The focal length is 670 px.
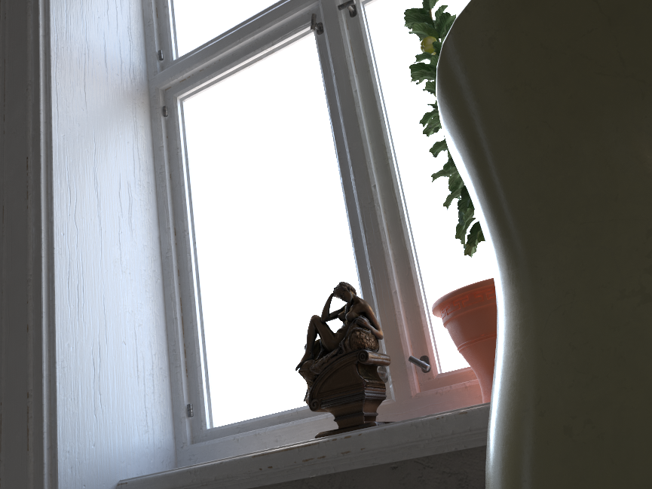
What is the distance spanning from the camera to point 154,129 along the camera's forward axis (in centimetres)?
210

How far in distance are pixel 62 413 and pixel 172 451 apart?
355 mm

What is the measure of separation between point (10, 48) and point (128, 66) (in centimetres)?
34

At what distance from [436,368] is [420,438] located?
0.94 ft

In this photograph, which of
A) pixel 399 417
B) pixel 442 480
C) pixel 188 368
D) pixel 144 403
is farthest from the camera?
pixel 188 368

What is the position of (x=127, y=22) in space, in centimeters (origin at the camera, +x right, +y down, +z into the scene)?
(-64, -72, 217)

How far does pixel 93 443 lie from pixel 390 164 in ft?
3.18

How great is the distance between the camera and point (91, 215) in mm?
1775

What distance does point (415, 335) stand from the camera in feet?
4.98

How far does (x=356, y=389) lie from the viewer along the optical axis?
1.36m

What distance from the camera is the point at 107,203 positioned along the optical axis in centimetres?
184

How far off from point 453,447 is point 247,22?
1407 millimetres

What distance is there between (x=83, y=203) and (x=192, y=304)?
0.40 meters

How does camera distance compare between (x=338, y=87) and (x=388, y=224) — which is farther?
(x=338, y=87)

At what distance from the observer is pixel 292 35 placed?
6.34ft

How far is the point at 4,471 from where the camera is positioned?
1508mm

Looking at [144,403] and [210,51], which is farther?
[210,51]

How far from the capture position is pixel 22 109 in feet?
5.89

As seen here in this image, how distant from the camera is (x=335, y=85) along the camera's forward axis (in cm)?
177

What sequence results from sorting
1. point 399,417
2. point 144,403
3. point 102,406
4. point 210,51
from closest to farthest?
point 399,417 < point 102,406 < point 144,403 < point 210,51

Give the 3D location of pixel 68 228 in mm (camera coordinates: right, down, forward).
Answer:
(-648, -40, 1695)

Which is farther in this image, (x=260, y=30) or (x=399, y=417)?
(x=260, y=30)

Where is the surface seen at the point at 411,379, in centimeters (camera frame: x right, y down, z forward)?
(19, 30, 148)
